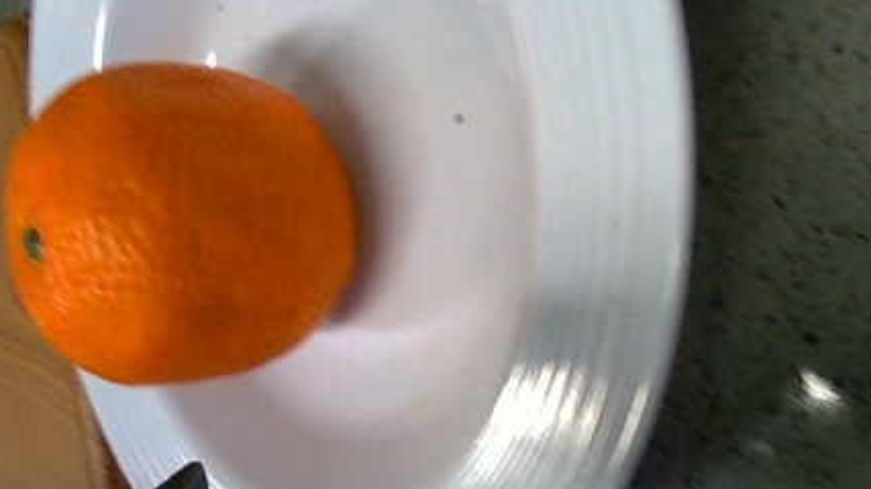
Input: The orange — how wide is it in reality, in centimeters? Round it. Don't use digits.
Output: seven centimetres
Input: Say the depth of the orange. Report lengths in centimeters. Round it. Don't use digits.
Output: fifteen centimetres
